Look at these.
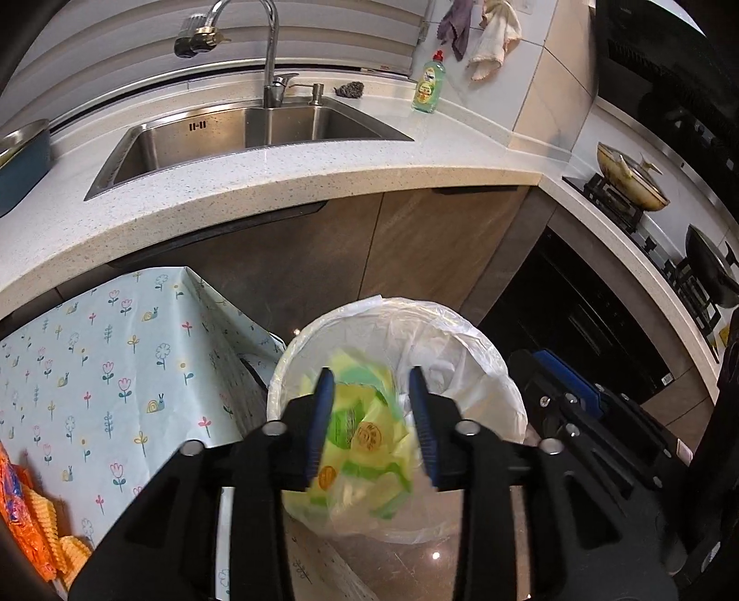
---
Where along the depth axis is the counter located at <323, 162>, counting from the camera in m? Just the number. 0.343
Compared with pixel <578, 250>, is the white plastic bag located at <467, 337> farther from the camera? No
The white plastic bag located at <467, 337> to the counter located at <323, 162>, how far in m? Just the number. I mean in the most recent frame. 0.285
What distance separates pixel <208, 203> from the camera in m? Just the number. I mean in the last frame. 0.264
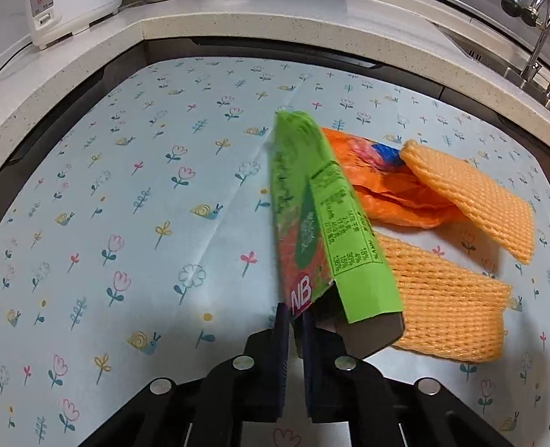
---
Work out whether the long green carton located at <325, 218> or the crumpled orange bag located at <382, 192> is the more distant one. crumpled orange bag
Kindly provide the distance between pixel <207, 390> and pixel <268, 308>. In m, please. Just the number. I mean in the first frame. 0.283
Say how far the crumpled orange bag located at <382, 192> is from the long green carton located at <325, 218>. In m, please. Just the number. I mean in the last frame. 0.083
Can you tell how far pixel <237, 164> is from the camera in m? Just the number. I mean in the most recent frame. 0.216
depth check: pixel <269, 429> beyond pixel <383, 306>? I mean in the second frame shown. Yes
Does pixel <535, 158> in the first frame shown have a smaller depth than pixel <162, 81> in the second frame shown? No
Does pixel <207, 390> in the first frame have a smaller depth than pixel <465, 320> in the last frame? No
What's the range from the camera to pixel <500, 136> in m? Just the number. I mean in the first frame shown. 0.667
